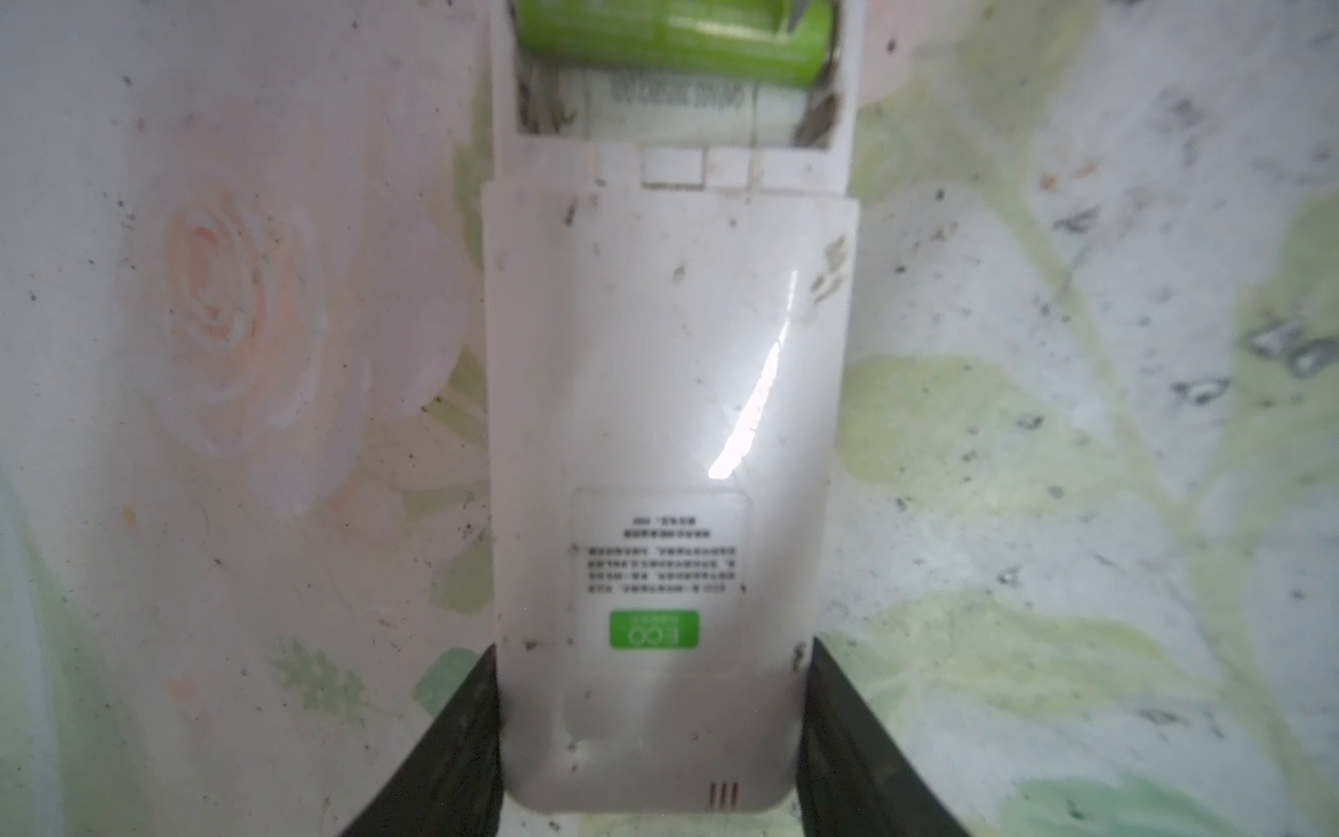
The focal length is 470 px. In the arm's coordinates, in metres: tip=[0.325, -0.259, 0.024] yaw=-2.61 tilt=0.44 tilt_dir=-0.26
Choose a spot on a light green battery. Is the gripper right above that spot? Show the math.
Light green battery: pixel (685, 50)
Going straight down, the gripper lands at: (649, 674)
Gap right in the image ≈ 0.009 m
Gap up in the image ≈ 0.102 m
Image right, in the arm's axes = (cos(yaw), sin(yaw)) = (cos(-2.61), sin(-2.61)) = (-0.862, -0.507)
Image up, in the arm's axes = (-sin(yaw), cos(yaw)) = (0.507, -0.862)
Move = gap right × image right + gap up × image up = 0.009 × (-0.862, -0.507) + 0.102 × (0.507, -0.862) = (0.044, -0.092) m
Goal = tip + move = (0.325, -0.259) + (0.044, -0.092) = (0.369, -0.351) m
Length of the move = √(0.044² + (-0.092)²) = 0.102 m
Lined up (within 0.02 m)? 0.102 ≥ 0.02, so no
